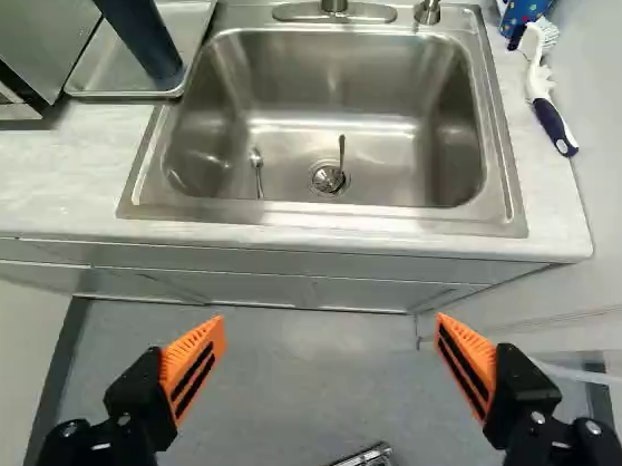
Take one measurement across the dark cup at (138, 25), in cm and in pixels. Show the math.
Physical size: about 7.5 cm
Opposite edges: (122, 38), (159, 11)
Size in pixels = sqrt((159 - 122)^2 + (38 - 11)^2) = 46 px
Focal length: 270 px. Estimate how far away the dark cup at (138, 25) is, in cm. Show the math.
Depth = focal length * physical size / size in pixels = 270 * 7.5 / 46 = 44.0 cm
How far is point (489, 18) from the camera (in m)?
0.545
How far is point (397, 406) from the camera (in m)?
1.094
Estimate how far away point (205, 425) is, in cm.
107.6
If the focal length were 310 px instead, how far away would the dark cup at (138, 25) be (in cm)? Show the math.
Depth = focal length * physical size / size in pixels = 310 * 7.5 / 46 = 50.5 cm
